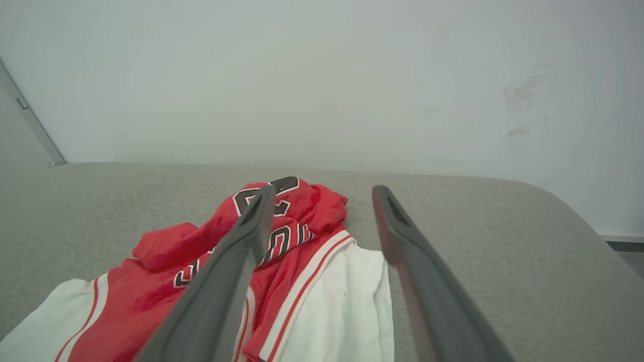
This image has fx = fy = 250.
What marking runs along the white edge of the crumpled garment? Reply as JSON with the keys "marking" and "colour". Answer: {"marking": "stripe", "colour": "red"}
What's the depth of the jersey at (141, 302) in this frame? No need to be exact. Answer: roughly 23 cm
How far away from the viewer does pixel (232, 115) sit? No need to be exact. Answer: roughly 64 cm
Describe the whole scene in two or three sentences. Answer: A crumpled red and white garment with black lettering lies on a grey surface, towards the left. Two dark gripper fingers reach into the view from the bottom, partly in front of the garment. Behind the surface is a plain, pale wall with a few faint smudges on the right.
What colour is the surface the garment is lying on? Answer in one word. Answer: Grey
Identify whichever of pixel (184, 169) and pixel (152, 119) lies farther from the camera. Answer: pixel (152, 119)
